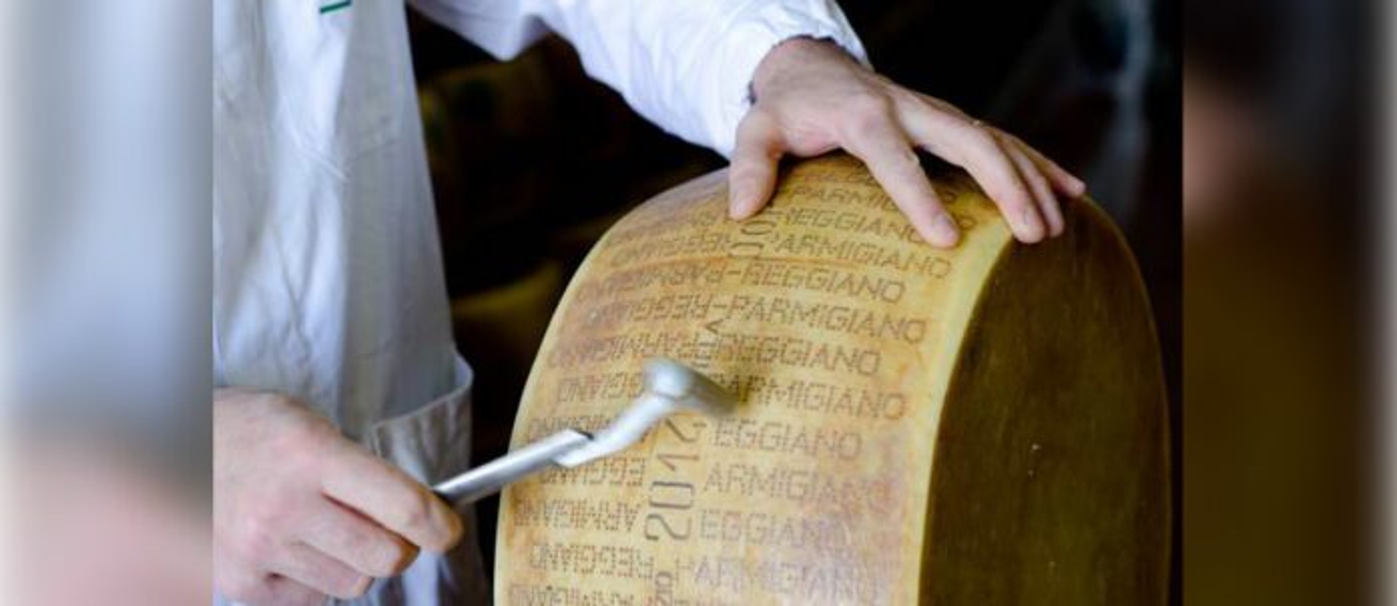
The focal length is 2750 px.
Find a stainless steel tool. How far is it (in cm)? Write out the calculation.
Position in the image: (605, 442)
Opposite edges: (444, 498), (713, 382)
Size in pixels = √((713 − 444)² + (498 − 382)²) = 293 px
Physical size ≈ 15.0 cm
Distance from the camera = focal length × physical size ÷ size in pixels = 2750 × 15.0 ÷ 293 = 140.8 cm
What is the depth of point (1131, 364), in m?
1.59
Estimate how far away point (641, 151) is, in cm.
175.2
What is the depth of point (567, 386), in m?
1.49
